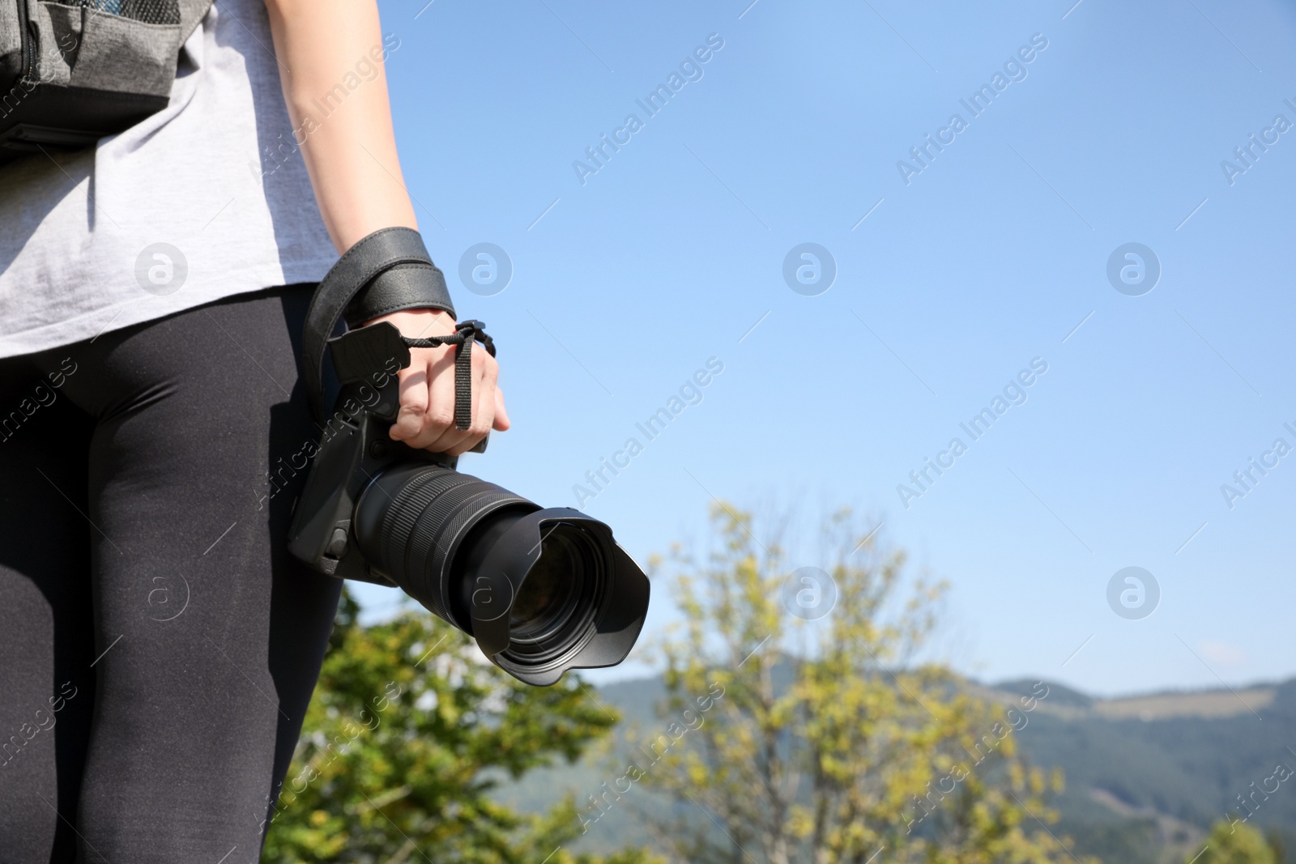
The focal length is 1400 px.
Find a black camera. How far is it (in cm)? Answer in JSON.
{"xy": [457, 525], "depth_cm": 72.5}
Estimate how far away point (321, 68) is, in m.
0.78
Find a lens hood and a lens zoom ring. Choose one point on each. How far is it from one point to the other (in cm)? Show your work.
Lens hood: at (583, 631), depth ≈ 79.3 cm
Lens zoom ring: at (445, 535), depth ≈ 72.4 cm
Difference in the image plane ≈ 9.1 cm
Depth difference = 79.3 - 72.4 = 6.9 cm
Total distance = √(difference in the image plane² + depth difference²) = √(9.1² + 6.9²) = 11.4 cm
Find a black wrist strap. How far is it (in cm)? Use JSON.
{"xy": [349, 287], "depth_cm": 75.1}
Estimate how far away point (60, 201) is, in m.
0.76
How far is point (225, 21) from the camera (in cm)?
81.4
